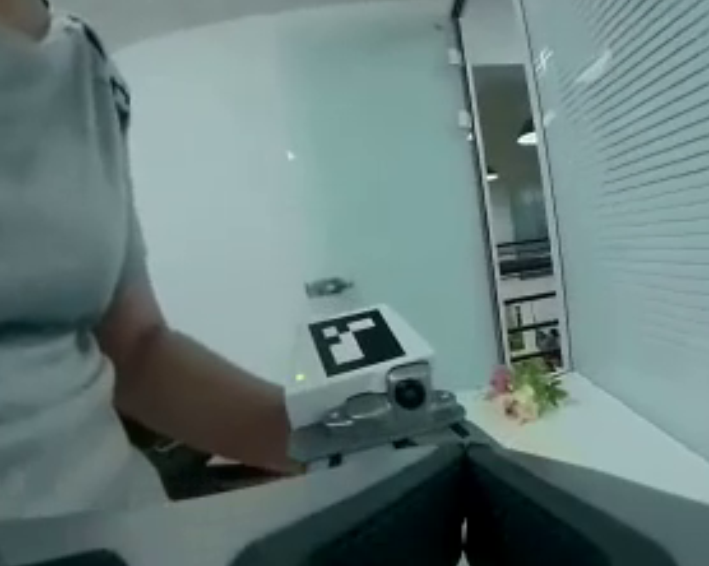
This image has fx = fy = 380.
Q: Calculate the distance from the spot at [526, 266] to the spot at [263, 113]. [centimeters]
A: Roughly 160.5 centimeters
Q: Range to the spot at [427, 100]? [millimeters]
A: Roughly 1834 millimeters
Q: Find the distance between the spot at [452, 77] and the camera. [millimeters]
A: Roughly 1801 millimeters
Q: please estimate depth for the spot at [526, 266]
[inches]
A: Roughly 74.0 inches
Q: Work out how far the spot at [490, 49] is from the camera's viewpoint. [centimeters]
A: Roughly 175.6 centimeters
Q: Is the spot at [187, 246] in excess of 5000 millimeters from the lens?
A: No
